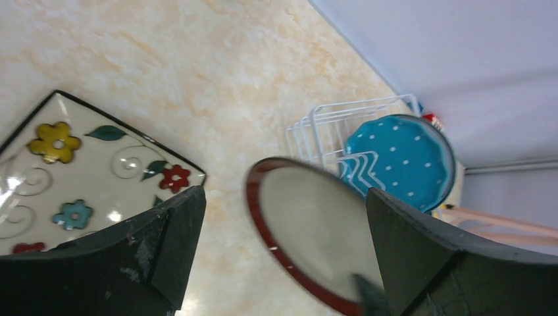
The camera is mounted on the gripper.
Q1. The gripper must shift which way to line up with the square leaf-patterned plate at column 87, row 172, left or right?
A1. left

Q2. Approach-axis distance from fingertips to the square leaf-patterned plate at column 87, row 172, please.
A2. 12.6 cm

